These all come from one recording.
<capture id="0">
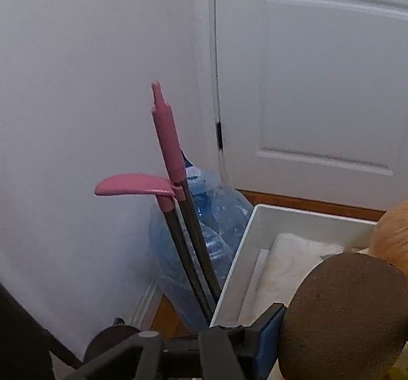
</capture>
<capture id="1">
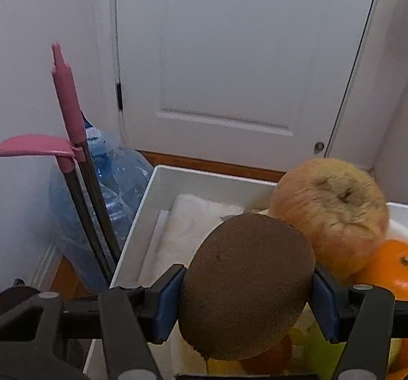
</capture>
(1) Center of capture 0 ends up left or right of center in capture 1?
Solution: left
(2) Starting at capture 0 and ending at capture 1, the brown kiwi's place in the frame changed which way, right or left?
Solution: left
